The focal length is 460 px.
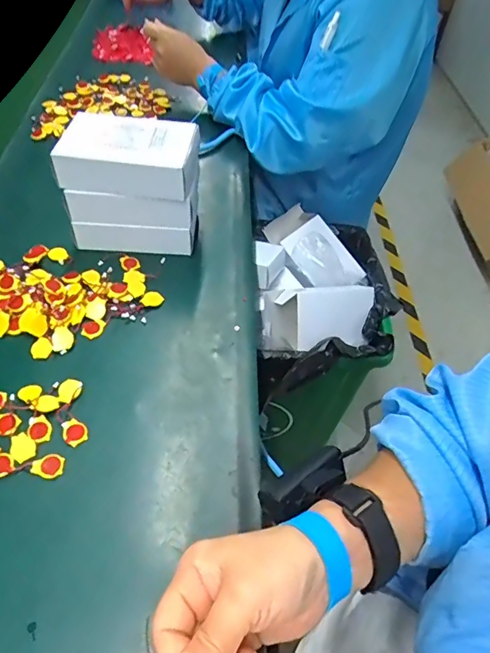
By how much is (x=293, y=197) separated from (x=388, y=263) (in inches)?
36.64

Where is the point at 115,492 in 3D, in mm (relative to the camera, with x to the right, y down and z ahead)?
(-108, 139, 385)

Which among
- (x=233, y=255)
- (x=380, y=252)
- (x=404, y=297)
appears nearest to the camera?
(x=233, y=255)

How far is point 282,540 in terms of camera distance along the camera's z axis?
277 millimetres

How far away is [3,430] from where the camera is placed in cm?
40.2

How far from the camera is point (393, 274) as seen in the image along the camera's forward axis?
5.526 feet

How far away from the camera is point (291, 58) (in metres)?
0.804

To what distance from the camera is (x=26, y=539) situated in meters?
0.360

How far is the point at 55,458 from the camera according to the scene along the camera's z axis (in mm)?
390

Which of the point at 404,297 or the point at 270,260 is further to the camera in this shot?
the point at 404,297

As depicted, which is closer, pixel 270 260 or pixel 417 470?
pixel 417 470

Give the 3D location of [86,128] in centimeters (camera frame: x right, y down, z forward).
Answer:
(-17.5, -21.8, 50.8)

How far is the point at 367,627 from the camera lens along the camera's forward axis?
1.292 ft

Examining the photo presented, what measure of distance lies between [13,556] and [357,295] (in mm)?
560

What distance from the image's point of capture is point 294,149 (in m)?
0.735

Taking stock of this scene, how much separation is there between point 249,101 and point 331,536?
0.647 m

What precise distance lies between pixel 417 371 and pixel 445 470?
3.733 ft

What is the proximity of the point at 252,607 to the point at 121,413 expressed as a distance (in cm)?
22.9

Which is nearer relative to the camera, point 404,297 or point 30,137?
point 30,137

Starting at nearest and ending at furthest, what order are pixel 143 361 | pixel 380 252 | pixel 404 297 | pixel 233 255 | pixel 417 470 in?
pixel 417 470 → pixel 143 361 → pixel 233 255 → pixel 404 297 → pixel 380 252

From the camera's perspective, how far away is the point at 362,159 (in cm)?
86.4

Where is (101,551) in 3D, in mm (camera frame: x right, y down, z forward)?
(-112, 176, 361)

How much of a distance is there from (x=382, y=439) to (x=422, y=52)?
2.364 feet
